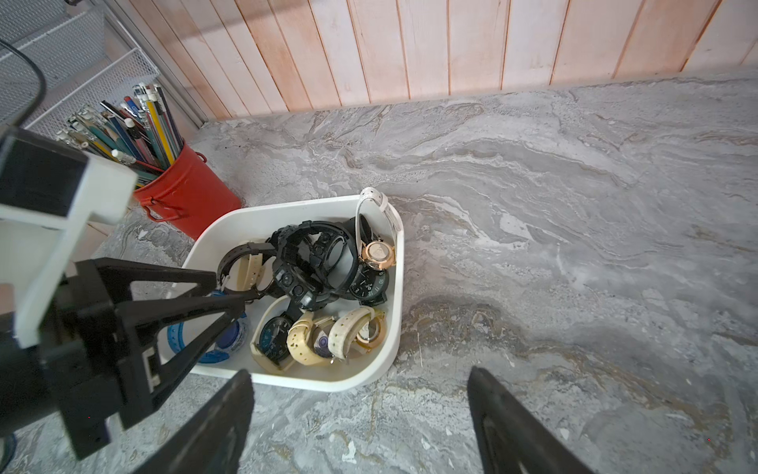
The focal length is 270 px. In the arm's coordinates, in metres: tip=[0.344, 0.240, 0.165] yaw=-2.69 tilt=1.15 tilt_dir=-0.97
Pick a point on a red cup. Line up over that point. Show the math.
Red cup: at (188, 196)
Where the gripper would land: (426, 424)
Gap right in the picture ≈ -0.267 m
Gap up in the picture ≈ 0.232 m
Picture right, in the arm's axes = (cos(yaw), sin(yaw)) = (cos(-2.69), sin(-2.69)) = (-0.900, -0.436)
Picture up, in the arm's axes = (-sin(yaw), cos(yaw)) = (0.436, -0.900)
Move = gap right * picture right + gap up * picture up = -0.267 * (-0.900, -0.436) + 0.232 * (0.436, -0.900) = (0.341, -0.092) m
Target = tip + move = (0.344, 0.240) + (0.341, -0.092) = (0.685, 0.148) m
Distance to move = sqrt(0.341^2 + (-0.092)^2) = 0.353 m
Lined up already (within 0.02 m)? 0.353 >= 0.02, so no
